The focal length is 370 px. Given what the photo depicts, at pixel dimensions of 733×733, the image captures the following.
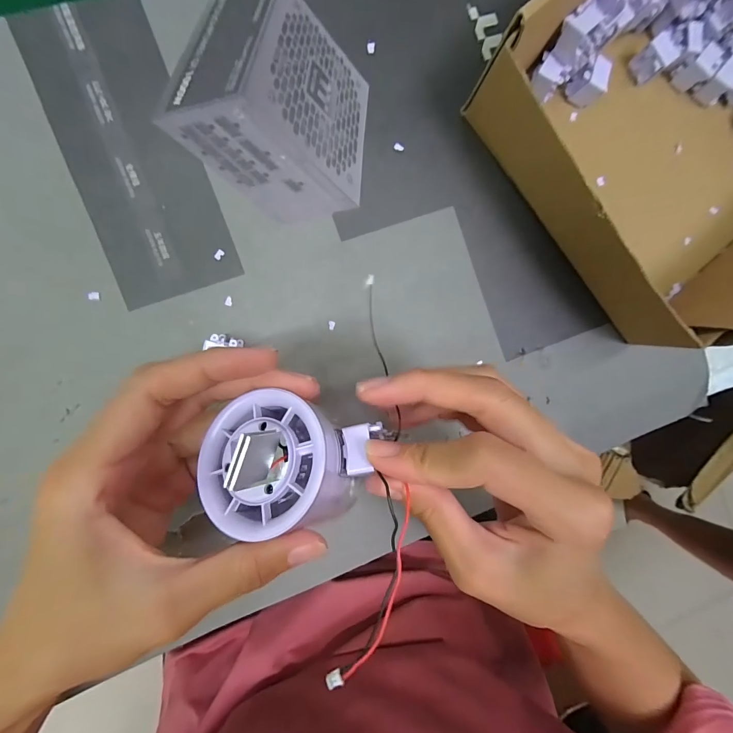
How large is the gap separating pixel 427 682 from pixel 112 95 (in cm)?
43.6

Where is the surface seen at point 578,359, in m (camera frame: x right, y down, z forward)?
(0.149, -0.005, 0.261)

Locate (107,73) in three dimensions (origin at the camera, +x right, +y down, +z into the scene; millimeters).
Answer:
(-149, -168, 212)

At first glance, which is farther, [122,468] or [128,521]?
[128,521]

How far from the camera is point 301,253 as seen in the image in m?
0.231

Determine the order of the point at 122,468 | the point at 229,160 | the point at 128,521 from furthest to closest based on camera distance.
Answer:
the point at 229,160 > the point at 128,521 > the point at 122,468

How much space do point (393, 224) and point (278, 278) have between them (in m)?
0.081

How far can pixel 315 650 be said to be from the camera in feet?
0.996

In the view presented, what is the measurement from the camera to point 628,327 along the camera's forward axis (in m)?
0.243

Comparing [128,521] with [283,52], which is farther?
[283,52]

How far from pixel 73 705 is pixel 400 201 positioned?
170.5 centimetres

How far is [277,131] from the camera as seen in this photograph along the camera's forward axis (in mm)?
227

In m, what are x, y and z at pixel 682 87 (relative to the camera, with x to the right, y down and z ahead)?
(0.221, -0.195, 0.259)

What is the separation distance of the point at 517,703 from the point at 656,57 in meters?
0.463

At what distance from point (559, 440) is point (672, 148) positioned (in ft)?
0.861

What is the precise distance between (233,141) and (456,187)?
142mm

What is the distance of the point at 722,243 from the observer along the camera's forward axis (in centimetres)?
27.1

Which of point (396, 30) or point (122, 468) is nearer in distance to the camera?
point (122, 468)

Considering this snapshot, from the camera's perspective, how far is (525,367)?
0.255m

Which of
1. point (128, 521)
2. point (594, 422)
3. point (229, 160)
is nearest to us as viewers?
point (128, 521)

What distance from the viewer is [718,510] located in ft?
3.925

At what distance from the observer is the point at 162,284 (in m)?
0.221

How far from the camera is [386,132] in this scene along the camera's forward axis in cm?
23.6
